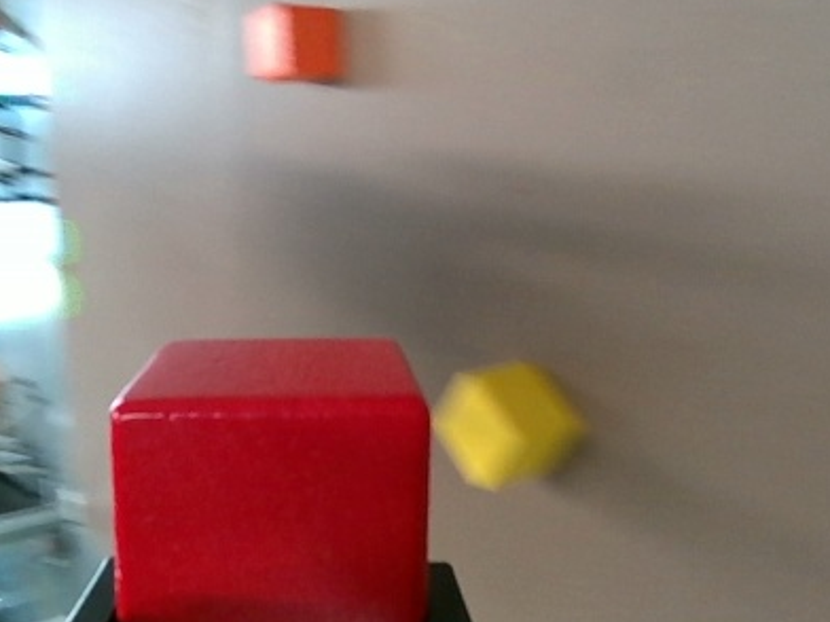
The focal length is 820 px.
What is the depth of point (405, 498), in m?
0.128
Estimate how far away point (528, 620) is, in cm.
51.3
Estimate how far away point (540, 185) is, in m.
0.461
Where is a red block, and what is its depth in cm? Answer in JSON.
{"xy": [272, 458], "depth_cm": 12.7}
